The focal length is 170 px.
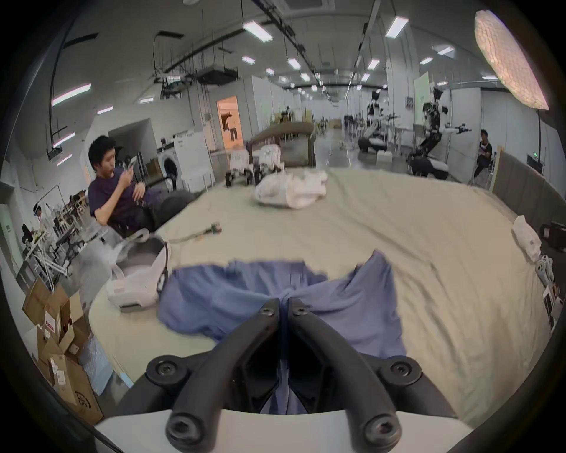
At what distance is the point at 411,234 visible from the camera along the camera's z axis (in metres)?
0.379

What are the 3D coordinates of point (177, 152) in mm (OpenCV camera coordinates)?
(-1361, -955, 1726)

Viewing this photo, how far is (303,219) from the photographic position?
499mm

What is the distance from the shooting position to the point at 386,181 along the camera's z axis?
699 mm

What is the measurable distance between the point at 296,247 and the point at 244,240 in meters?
0.148

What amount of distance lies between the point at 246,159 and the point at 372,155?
353.3cm

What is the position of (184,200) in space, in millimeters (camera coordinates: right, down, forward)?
(-475, -125, 705)

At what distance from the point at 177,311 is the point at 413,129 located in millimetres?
4281

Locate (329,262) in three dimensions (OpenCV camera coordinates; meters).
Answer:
(0.100, 0.077, 0.350)

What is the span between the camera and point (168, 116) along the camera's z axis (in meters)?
4.792

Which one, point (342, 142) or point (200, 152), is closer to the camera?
point (200, 152)

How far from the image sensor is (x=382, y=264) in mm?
284

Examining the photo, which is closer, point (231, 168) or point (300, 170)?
point (231, 168)

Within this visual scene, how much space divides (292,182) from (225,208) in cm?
28.1

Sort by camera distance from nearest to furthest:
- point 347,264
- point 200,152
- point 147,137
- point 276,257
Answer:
point 347,264
point 276,257
point 200,152
point 147,137

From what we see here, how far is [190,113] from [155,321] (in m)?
8.437

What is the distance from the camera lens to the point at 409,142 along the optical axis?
13.022 ft

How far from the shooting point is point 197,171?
1503 mm

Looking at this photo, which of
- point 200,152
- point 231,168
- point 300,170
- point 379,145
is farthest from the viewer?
point 379,145

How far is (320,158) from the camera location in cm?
336.0

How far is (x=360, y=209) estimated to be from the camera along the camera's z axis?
1.684 ft

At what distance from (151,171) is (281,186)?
7693 millimetres

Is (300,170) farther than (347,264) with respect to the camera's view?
Yes
